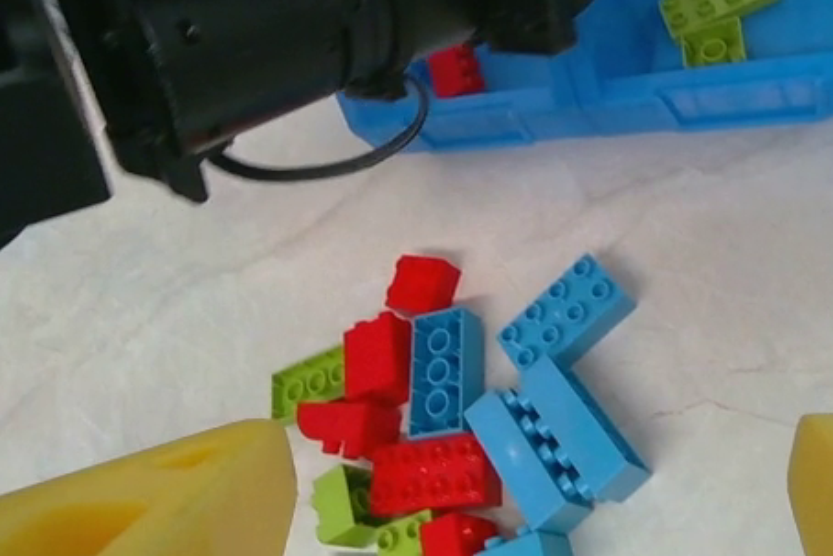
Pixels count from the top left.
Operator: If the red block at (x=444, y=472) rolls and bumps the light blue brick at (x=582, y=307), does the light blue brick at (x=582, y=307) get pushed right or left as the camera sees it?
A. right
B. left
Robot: A.
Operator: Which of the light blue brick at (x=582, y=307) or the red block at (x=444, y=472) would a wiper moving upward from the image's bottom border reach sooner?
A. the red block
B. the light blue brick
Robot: A.
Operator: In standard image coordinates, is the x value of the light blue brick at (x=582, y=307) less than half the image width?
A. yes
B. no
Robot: B.
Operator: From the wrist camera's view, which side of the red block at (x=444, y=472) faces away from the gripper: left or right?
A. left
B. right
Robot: A.
